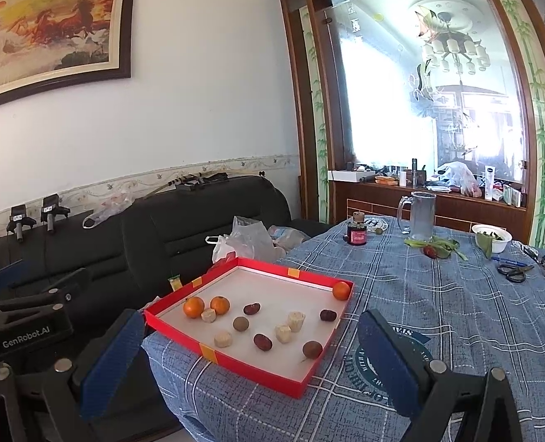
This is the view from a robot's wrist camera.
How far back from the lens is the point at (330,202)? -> approximately 1.667 m
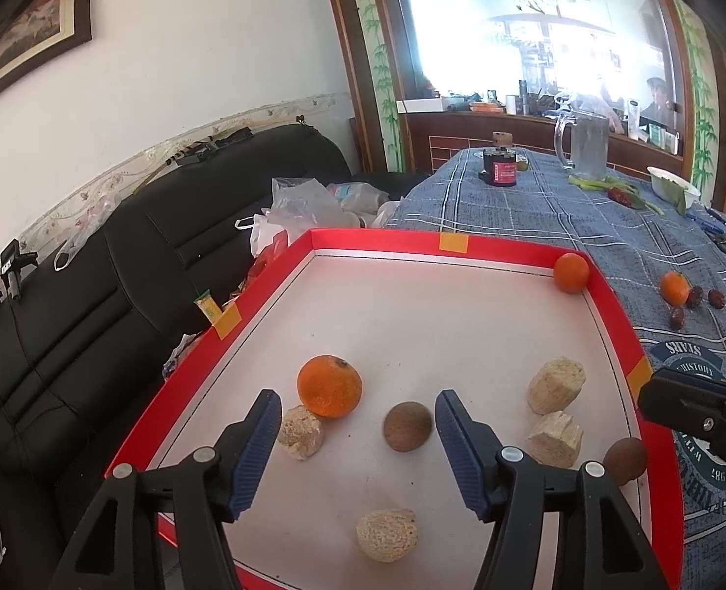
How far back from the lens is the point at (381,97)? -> approximately 1.307 m
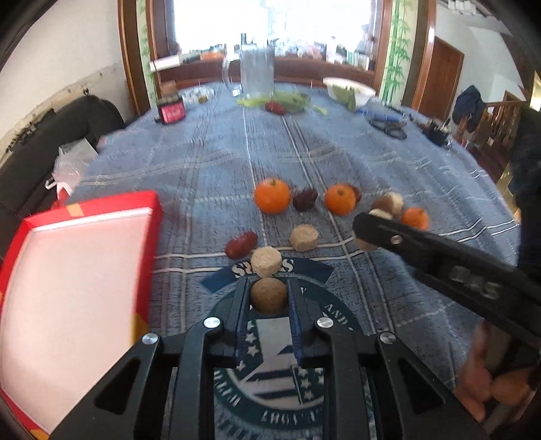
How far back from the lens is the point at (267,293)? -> approximately 0.110 m
